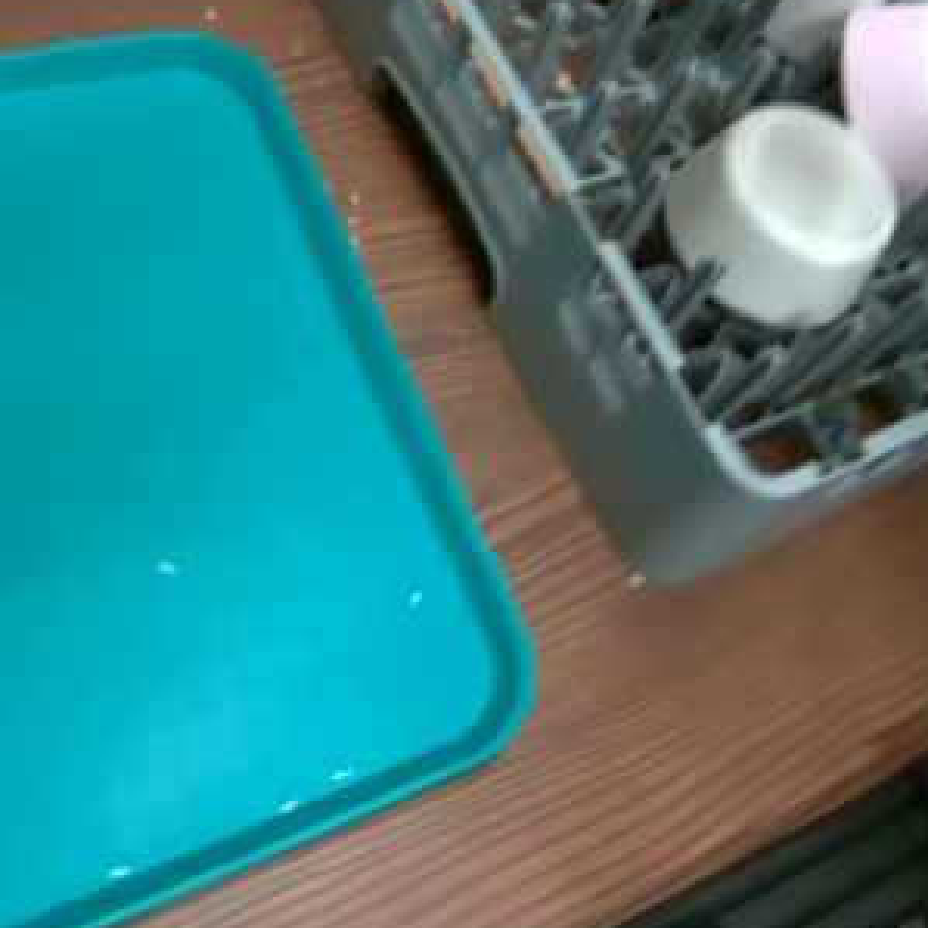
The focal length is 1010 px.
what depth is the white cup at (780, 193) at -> 49cm
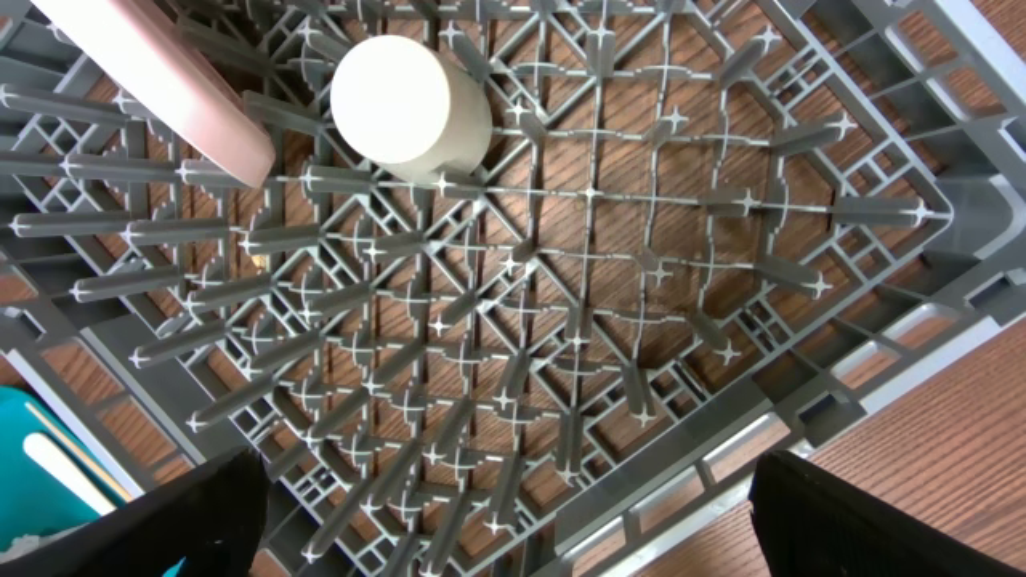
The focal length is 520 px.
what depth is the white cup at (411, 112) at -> 24cm
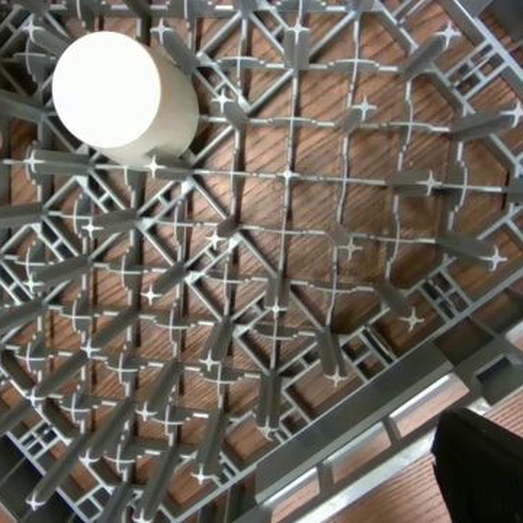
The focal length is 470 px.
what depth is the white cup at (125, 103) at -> 24cm
